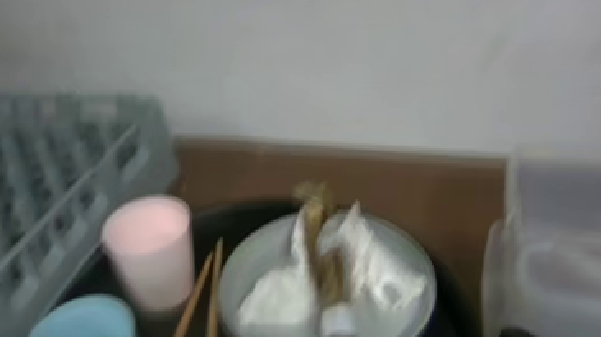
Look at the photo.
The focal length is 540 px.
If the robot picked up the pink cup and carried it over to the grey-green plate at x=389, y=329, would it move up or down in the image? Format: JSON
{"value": "down"}
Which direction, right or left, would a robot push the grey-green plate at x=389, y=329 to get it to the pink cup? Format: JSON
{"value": "left"}
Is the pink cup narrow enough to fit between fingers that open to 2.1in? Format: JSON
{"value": false}
